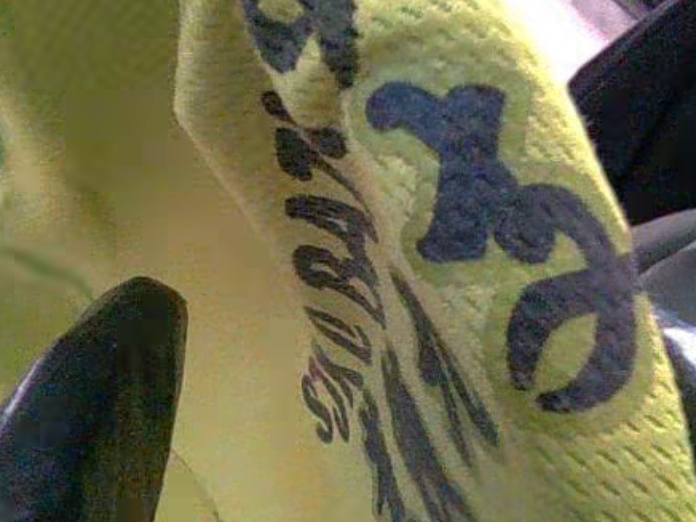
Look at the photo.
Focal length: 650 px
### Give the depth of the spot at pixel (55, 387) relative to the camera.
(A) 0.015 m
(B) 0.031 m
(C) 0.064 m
(C)

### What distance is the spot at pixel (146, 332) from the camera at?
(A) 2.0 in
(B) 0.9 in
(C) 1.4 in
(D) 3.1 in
(D)

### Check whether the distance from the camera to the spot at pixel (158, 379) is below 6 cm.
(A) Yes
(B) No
(B)

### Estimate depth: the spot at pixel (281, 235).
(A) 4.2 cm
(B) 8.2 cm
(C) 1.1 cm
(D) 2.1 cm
(B)

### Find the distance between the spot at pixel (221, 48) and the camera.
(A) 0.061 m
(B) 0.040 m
(A)

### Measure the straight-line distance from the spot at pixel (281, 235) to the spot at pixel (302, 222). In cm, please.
0.5 cm

